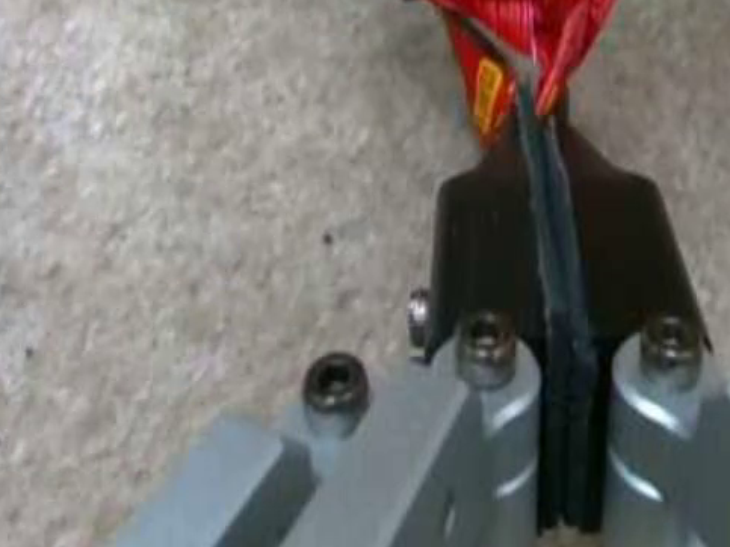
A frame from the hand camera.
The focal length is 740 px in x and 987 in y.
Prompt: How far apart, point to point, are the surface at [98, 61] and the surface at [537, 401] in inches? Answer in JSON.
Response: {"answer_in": 4.0}

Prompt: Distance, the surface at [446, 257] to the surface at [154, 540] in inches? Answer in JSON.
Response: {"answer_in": 2.0}

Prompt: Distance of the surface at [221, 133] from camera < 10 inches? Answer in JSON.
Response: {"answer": true}

